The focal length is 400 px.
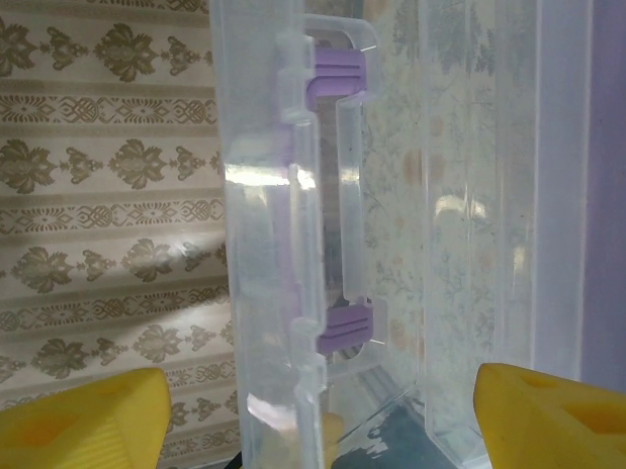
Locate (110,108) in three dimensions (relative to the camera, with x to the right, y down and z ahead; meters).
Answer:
(-0.263, -0.164, 0.512)

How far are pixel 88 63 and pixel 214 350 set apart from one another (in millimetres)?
455

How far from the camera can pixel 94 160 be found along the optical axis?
1.716 ft

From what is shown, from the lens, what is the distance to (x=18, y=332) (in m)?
0.55

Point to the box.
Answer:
(279, 245)

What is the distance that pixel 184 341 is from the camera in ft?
2.09

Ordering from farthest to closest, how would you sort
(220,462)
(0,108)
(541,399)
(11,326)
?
(220,462) > (11,326) > (0,108) > (541,399)

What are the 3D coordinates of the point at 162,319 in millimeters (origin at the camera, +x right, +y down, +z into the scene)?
(-235, 133, 615)

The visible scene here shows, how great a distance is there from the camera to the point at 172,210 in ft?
1.88

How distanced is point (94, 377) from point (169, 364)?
0.11m

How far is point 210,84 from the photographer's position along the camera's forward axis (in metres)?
0.54

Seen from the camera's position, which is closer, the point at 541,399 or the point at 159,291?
the point at 541,399

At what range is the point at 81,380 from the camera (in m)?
0.60

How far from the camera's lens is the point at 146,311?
60.3 centimetres

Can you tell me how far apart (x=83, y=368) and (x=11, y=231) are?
0.23m

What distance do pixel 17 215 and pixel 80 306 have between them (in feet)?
0.49

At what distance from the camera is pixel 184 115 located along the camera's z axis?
543 millimetres

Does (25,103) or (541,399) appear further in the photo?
(25,103)
